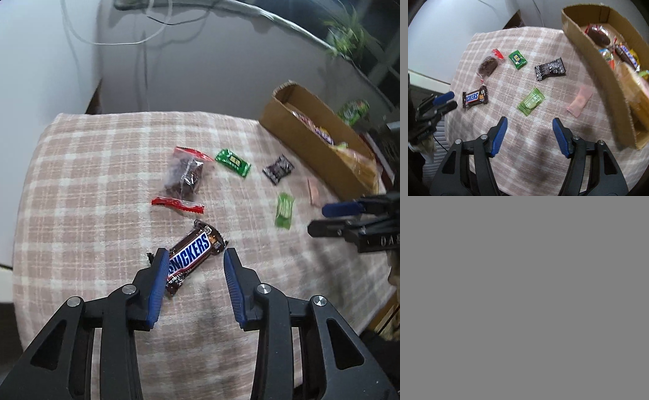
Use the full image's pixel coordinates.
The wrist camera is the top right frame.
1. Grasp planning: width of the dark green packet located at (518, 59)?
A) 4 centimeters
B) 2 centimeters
B
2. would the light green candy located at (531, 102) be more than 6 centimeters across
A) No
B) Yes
A
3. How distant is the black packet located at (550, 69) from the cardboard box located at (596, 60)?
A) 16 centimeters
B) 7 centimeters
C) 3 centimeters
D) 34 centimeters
B
